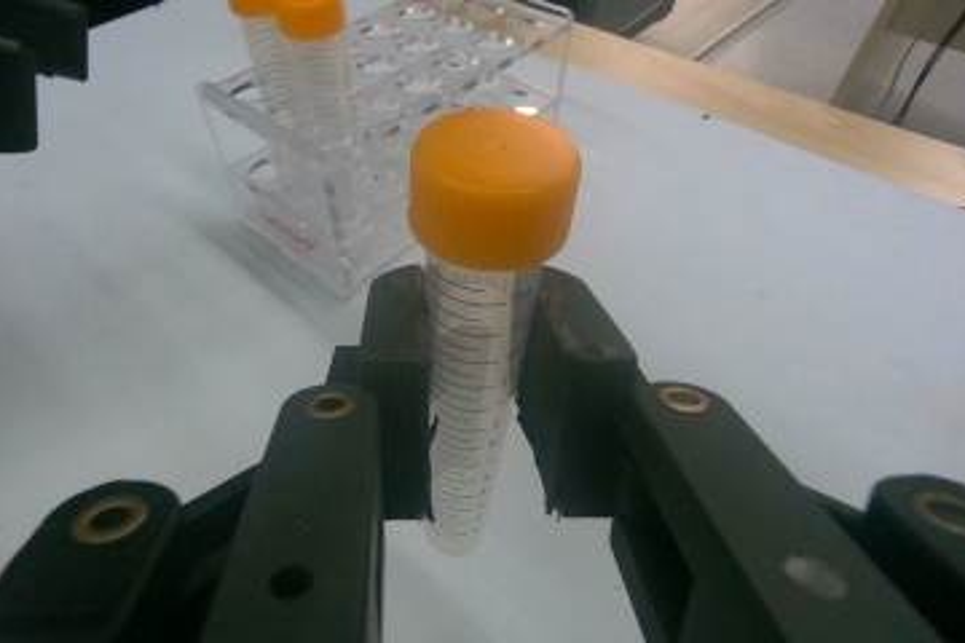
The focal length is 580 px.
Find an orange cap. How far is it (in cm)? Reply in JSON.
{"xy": [489, 188], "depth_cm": 6.0}
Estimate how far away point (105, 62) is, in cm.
39.6
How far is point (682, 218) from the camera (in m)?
0.286
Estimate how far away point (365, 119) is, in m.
0.223
